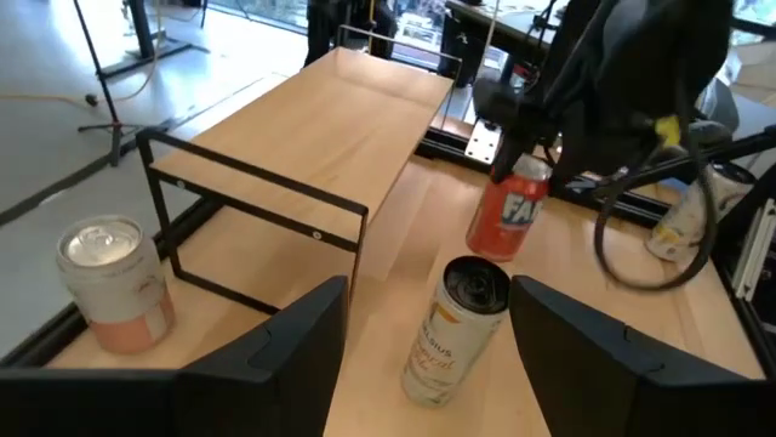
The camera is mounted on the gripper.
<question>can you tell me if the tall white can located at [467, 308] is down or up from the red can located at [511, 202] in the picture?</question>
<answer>Down</answer>
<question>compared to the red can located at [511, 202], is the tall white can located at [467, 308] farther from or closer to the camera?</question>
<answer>Closer</answer>
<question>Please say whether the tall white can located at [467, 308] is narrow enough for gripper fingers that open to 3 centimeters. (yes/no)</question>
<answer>No</answer>
